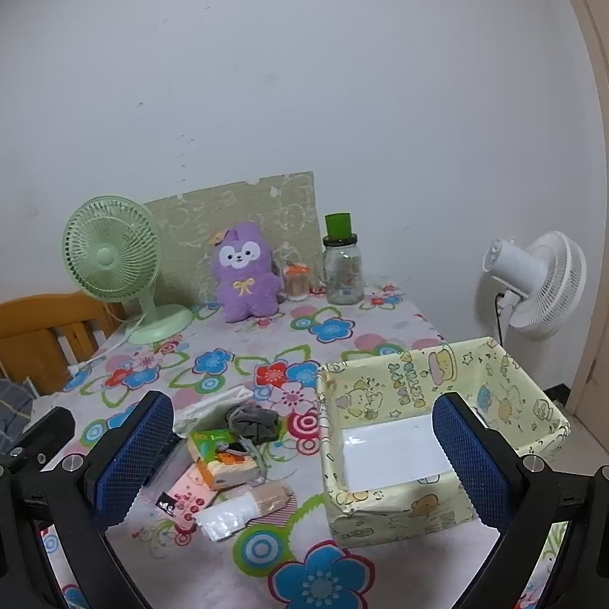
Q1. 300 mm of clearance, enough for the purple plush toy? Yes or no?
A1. yes

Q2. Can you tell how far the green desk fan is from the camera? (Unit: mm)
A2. The green desk fan lies at roughly 503 mm from the camera.

